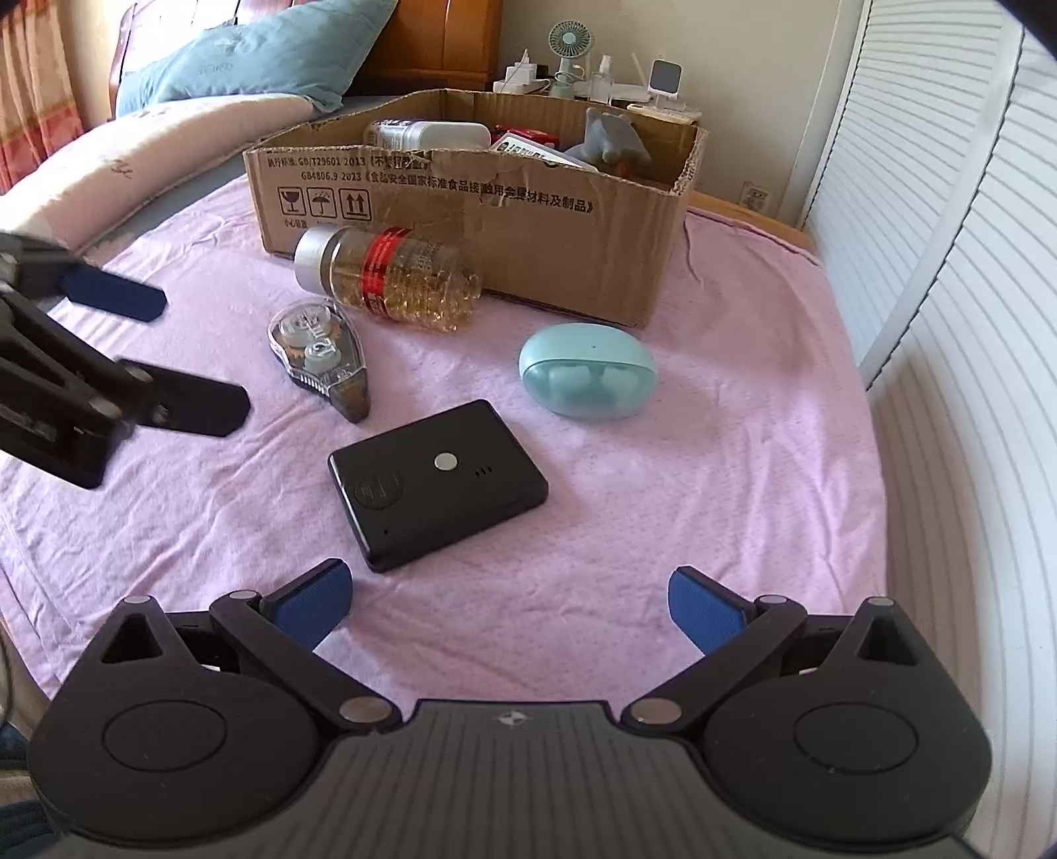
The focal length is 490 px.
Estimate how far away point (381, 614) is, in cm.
14.3
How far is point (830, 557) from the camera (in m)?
0.158
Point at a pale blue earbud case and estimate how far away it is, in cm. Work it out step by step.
Pixel: (578, 368)
Endpoints: (519, 371), (655, 371)
Size in the image = 655 - 519 = 136 px
Real size ~ 5.6 cm
Distance from the camera = focal length * real size / size in the image = 490 * 5.6 / 136 = 20.2 cm
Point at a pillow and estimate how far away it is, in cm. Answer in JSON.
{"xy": [328, 55], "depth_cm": 75.6}
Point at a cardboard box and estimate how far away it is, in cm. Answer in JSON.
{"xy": [559, 236], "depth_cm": 20.7}
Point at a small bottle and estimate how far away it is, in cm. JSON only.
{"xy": [398, 275], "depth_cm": 20.4}
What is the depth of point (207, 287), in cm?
25.7
